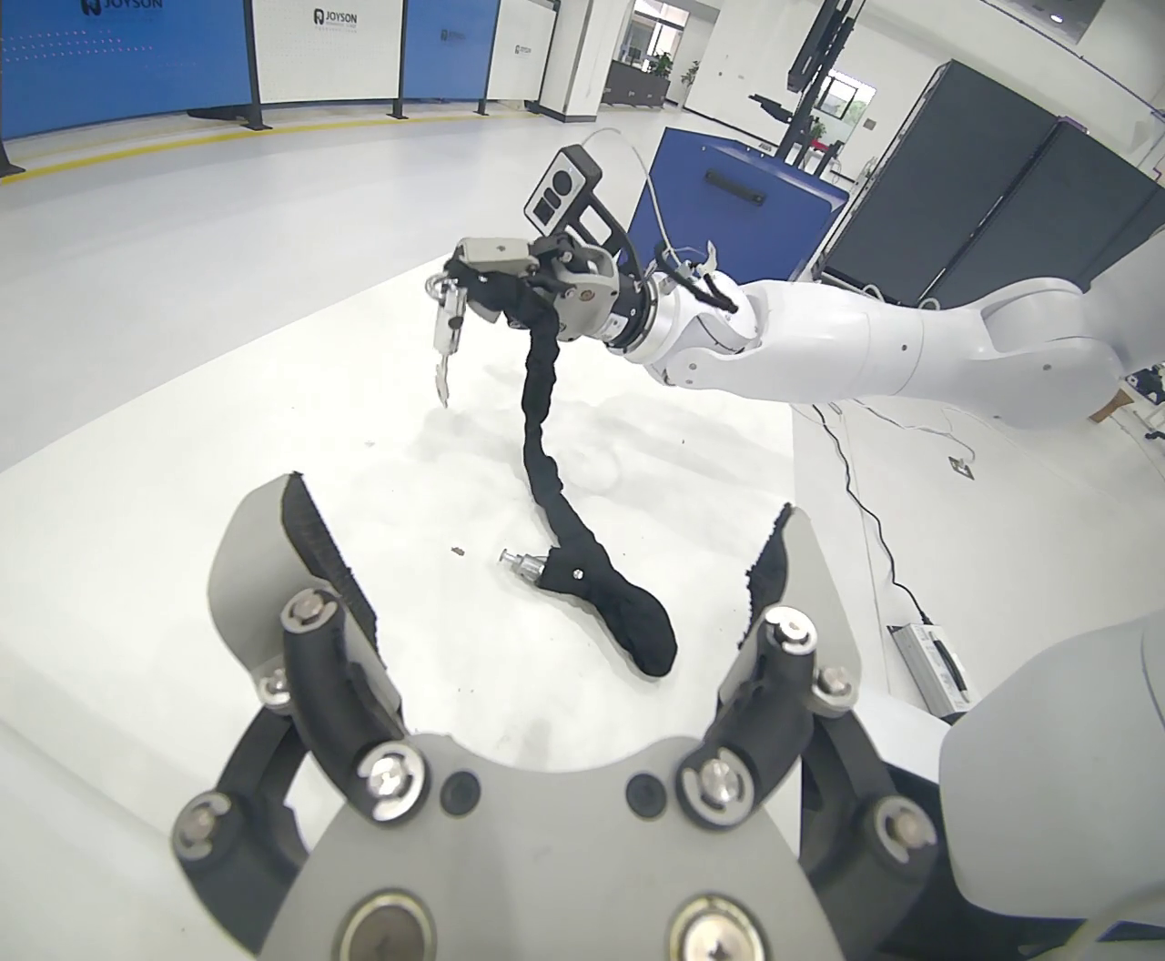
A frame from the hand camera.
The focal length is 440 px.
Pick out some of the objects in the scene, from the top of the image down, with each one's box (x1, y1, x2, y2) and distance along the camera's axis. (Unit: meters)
1. blue partition panel: [401, 0, 499, 100], 3.481 m
2. white partition panel: [254, 0, 403, 104], 2.577 m
3. white partition panel: [487, 0, 555, 100], 4.073 m
4. blue metal cabinet: [629, 128, 848, 283], 0.937 m
5. white power strip: [890, 623, 978, 718], 1.094 m

